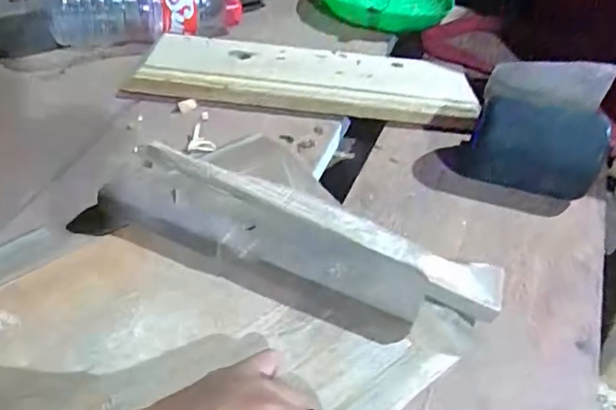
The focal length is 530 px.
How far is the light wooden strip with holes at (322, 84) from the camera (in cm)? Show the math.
Opposite edges: (138, 65), (481, 105)
Physical span ≈ 38.1 cm
Span in the image = √((481 - 138)² + (105 - 65)²) = 345 px
Distance from the camera = focal length · physical span / span in the image = 530 · 38.1 / 345 = 58.5 cm
